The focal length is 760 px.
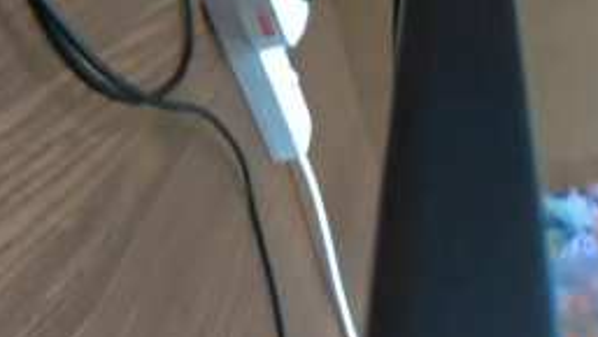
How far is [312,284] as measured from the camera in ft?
2.07

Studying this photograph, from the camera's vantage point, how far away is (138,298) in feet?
1.23

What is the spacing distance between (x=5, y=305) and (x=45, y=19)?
12.3 centimetres

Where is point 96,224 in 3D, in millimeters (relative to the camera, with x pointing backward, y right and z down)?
(-353, -88, 24)

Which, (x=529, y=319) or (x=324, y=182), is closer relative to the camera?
(x=529, y=319)

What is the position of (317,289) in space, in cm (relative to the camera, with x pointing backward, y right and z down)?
(-64.3, 1.8, 10.0)

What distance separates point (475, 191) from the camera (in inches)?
2.76

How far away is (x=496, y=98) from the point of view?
78mm

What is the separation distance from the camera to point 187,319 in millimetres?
419

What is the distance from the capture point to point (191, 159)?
46.0 cm

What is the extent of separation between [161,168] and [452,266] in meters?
0.36

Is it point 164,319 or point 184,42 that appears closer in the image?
point 164,319

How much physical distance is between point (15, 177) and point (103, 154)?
67 millimetres

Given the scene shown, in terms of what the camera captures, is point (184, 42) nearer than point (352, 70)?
Yes

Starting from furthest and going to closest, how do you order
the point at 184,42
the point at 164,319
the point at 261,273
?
the point at 261,273
the point at 184,42
the point at 164,319

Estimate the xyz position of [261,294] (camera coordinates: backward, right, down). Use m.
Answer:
(-0.524, -0.023, 0.084)

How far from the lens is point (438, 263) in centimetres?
6.6

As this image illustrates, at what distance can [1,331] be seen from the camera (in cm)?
28.4

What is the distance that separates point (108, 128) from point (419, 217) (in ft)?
1.06

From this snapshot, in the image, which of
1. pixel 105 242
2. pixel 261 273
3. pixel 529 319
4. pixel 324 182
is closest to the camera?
pixel 529 319

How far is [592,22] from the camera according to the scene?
2.919ft

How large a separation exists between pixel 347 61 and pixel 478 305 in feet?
2.94

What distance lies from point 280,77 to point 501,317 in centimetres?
51.1
